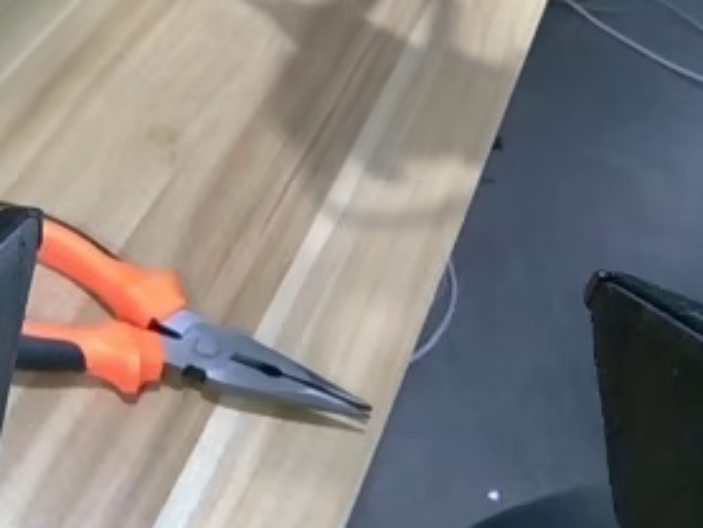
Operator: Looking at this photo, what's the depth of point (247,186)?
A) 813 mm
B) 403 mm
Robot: B) 403 mm
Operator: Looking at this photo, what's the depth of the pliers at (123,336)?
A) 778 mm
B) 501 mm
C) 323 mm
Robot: C) 323 mm
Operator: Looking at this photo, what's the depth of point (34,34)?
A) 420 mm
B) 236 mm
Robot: A) 420 mm
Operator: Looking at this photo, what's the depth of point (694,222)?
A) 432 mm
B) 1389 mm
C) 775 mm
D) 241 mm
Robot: B) 1389 mm
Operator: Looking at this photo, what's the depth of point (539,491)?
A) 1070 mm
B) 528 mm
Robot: A) 1070 mm
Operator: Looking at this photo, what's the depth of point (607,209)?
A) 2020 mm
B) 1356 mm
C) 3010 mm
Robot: B) 1356 mm
